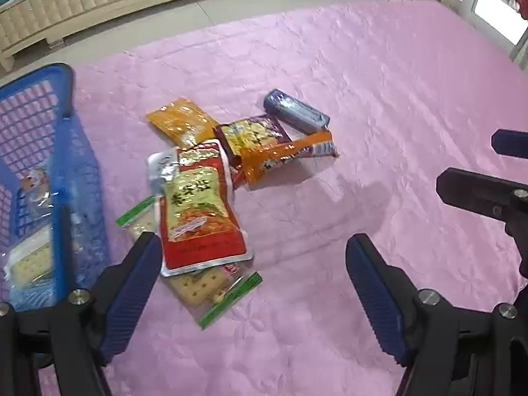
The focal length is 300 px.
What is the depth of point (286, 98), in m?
0.344
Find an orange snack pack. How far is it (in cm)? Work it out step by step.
Position in the image: (262, 159)
Endpoints: (242, 168), (332, 139)
Apparent size = √((332 - 242)² + (168 - 139)²) = 95 px
Real size ≈ 9.8 cm
Distance = focal length · real size / apparent size = 300 · 9.8 / 95 = 30.9 cm
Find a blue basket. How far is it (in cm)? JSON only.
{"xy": [22, 128], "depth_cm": 25.8}
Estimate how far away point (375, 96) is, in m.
0.374
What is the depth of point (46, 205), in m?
0.244
